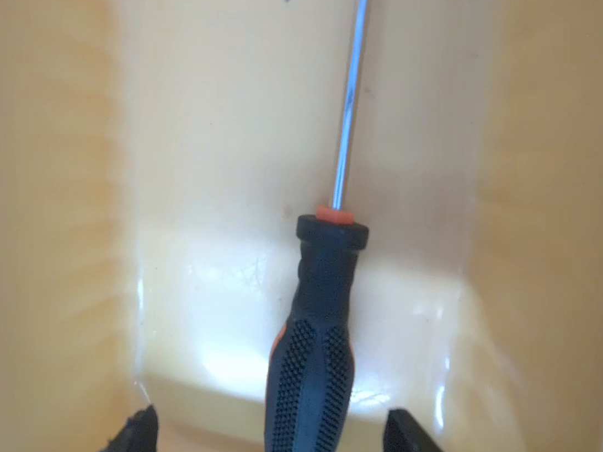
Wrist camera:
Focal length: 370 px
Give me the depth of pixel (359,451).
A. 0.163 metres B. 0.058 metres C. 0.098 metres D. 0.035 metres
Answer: A
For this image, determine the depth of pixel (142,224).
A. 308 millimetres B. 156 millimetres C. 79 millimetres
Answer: B
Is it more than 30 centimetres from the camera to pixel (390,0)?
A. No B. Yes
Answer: A
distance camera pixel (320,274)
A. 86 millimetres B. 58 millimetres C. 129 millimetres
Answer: C
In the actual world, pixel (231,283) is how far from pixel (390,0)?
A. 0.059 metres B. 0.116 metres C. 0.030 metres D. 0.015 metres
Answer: B
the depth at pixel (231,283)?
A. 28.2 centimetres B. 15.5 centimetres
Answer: B
